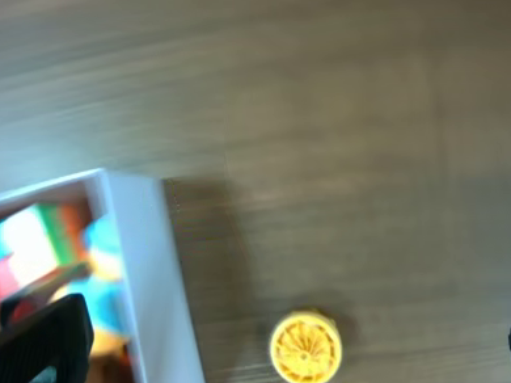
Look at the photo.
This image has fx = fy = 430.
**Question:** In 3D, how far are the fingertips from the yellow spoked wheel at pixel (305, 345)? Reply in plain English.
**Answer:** The gap from the gripper tips to the yellow spoked wheel at pixel (305, 345) is around 228 mm.

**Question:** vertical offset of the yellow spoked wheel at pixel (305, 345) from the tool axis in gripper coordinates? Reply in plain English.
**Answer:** The TCP, moving up or down in the gripper's frame to center on the yellow spoked wheel at pixel (305, 345), needs to go 174 mm down.

